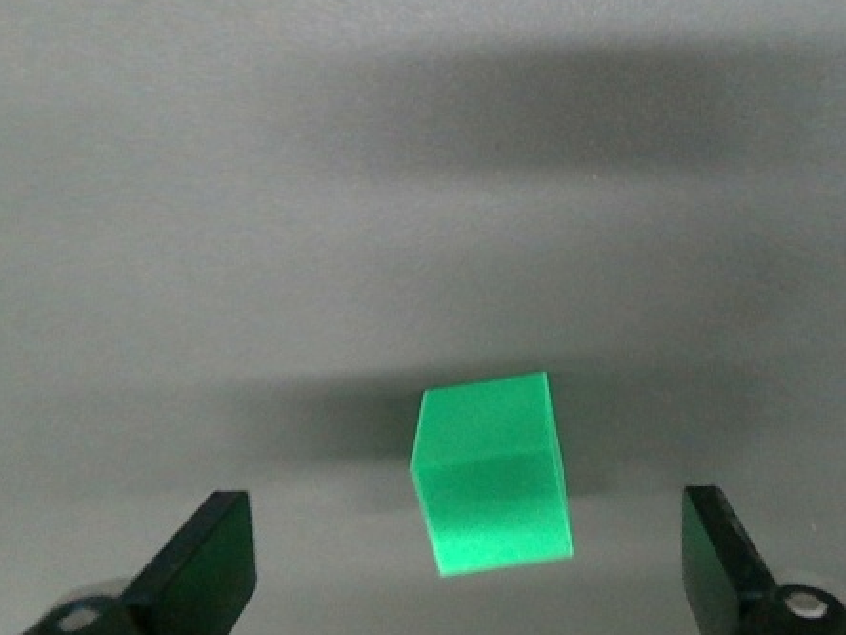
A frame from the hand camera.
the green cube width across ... 36 mm.
